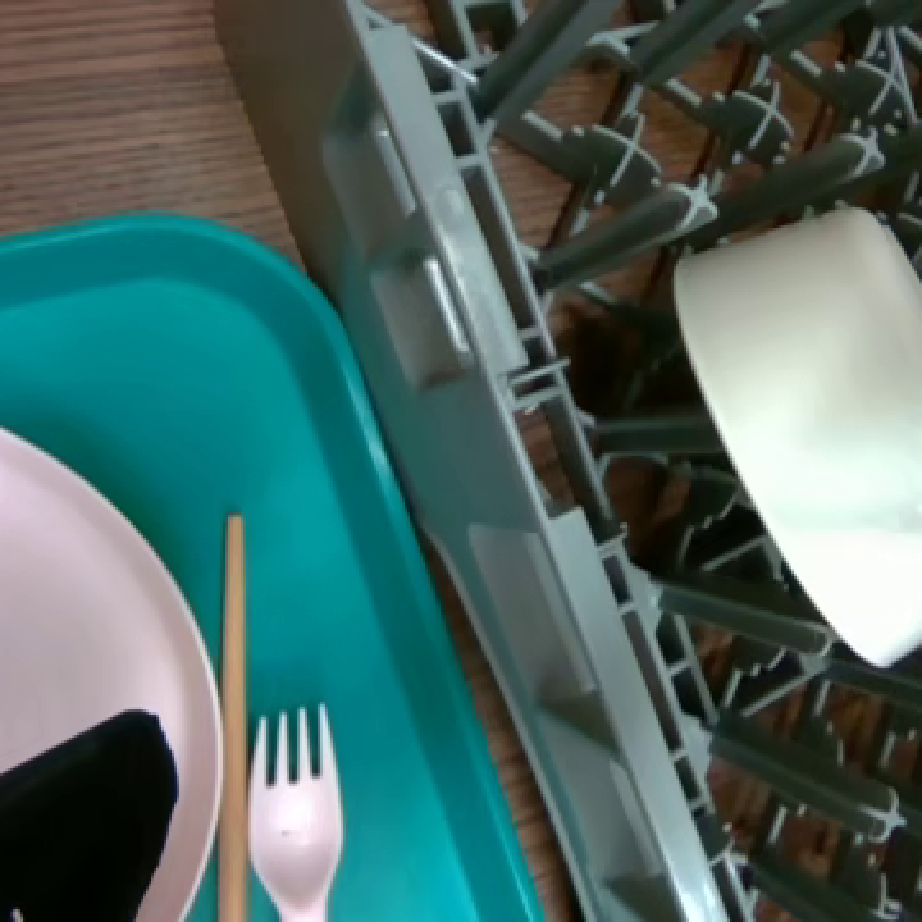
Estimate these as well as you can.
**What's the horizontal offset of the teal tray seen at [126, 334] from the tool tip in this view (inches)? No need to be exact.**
Maybe 5 inches left.

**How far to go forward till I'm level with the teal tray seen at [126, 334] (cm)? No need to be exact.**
The teal tray seen at [126, 334]: 14 centimeters.

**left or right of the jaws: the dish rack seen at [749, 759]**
Should be right.

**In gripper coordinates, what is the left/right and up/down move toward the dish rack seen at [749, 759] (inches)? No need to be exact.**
The alignment correction needed for the dish rack seen at [749, 759] in the gripper's own frame is 2 inches right and 5 inches down.

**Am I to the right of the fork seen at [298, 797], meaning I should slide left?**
yes

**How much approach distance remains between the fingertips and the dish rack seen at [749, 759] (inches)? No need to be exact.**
The dish rack seen at [749, 759] is 4 inches ahead.

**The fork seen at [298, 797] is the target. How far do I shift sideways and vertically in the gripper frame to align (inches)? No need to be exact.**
To line the gripper up with the fork seen at [298, 797] in its own frame, it should move 3 inches left and 4 inches down.

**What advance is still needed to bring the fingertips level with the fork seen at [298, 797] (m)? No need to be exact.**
0.09 meters forward.

